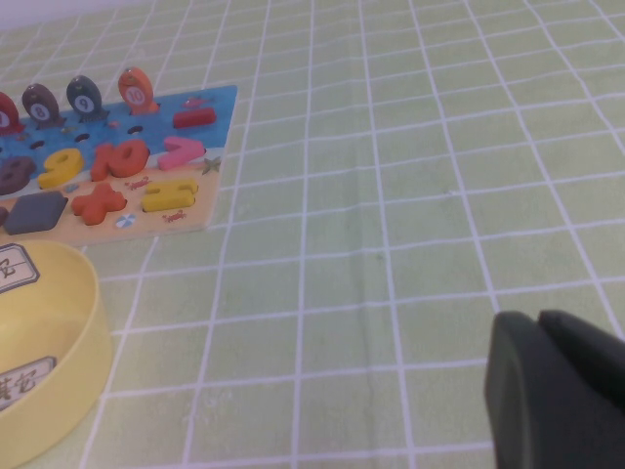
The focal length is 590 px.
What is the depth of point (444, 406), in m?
0.257
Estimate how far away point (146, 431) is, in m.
0.285
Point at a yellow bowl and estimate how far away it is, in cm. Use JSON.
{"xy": [49, 375], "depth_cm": 27.2}
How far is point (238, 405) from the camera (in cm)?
28.4
